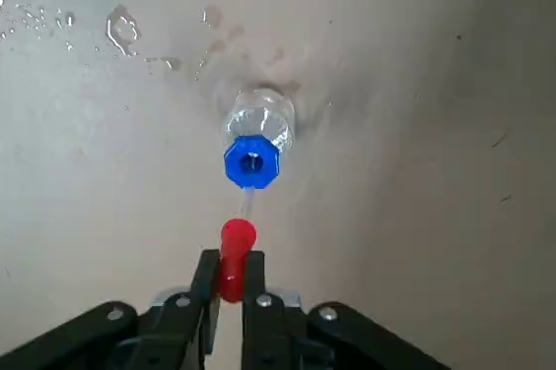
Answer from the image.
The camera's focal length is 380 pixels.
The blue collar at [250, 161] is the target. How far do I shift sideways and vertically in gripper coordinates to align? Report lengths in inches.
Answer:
0.2 to the right, then 1.0 up
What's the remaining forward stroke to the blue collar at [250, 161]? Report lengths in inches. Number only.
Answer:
3.8
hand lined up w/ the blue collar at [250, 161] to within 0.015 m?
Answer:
No
